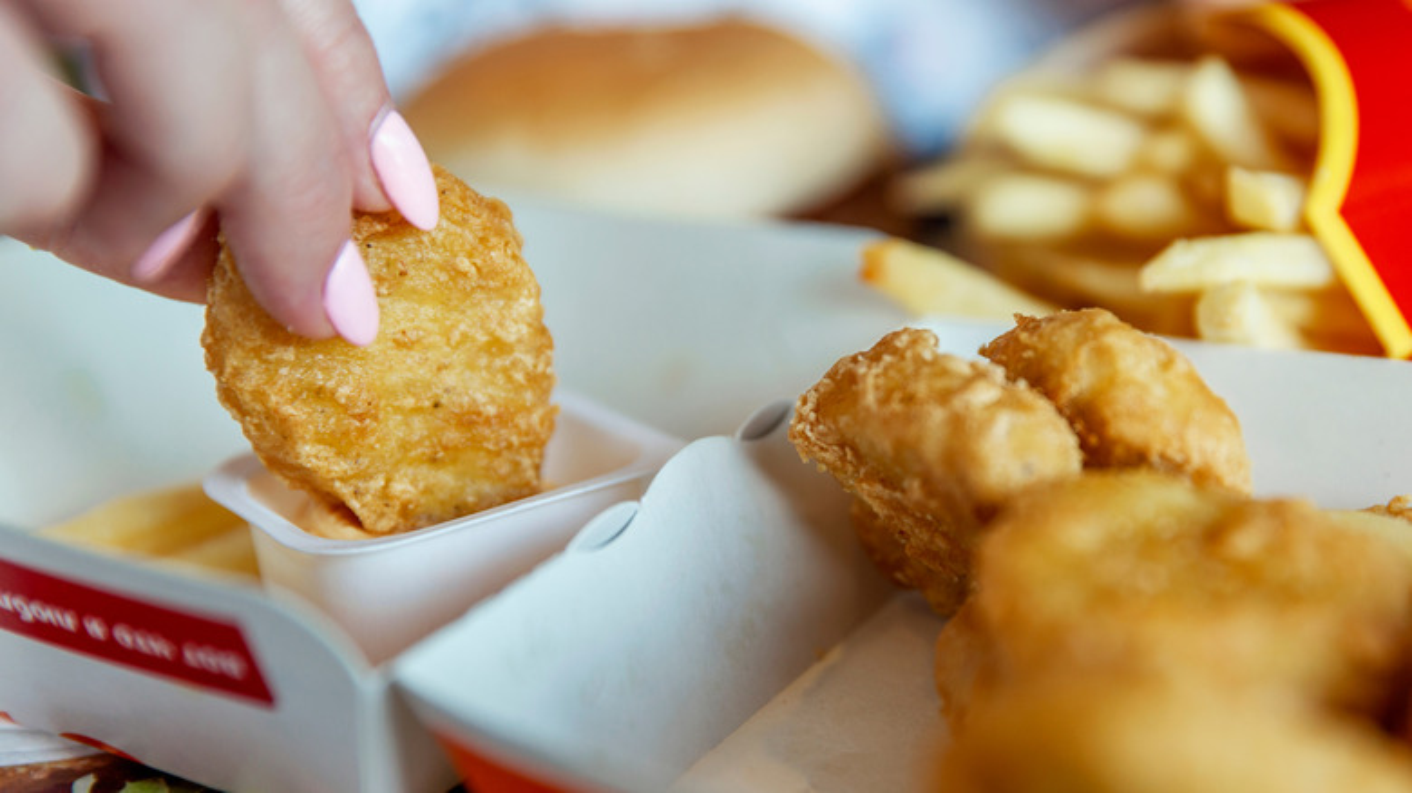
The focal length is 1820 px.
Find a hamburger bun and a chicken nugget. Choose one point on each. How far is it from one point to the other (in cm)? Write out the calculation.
Hamburger bun: pixel (656, 118), depth ~ 39.5 cm
Chicken nugget: pixel (404, 382), depth ~ 20.0 cm
Offset in the image plane ~ 6.3 cm
Depth offset = 39.5 - 20.0 = 19.5 cm
Straight-line distance = sqrt(offset in the image plane**2 + depth offset**2) = sqrt(6.3**2 + 19.5**2) = 20.5 cm
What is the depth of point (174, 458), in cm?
26.1
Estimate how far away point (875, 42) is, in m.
0.500
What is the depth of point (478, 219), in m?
0.205
